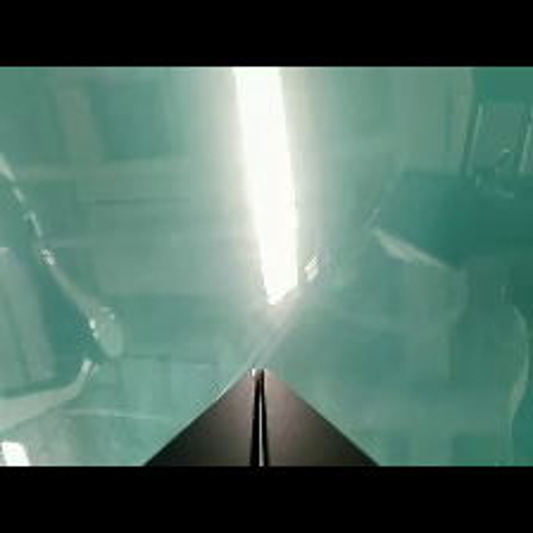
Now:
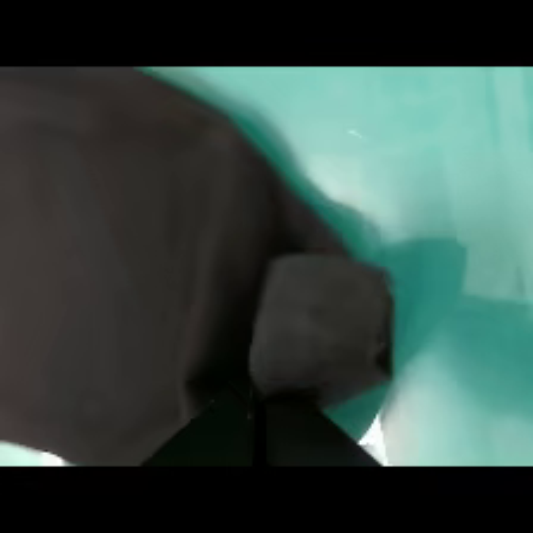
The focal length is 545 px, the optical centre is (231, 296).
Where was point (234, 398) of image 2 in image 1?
on the gripper
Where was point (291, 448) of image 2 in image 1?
on the gripper
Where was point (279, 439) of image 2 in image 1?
on the gripper
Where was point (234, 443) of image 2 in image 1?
on the gripper
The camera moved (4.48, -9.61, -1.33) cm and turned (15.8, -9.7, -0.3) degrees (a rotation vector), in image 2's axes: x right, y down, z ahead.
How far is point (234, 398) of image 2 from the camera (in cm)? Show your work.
Match in image 1: it moves with the camera, so can't triangulate
Estimated depth ≈ 14.1 cm
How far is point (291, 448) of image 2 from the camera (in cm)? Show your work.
Match in image 1: it moves with the camera, so can't triangulate
Estimated depth ≈ 11.3 cm
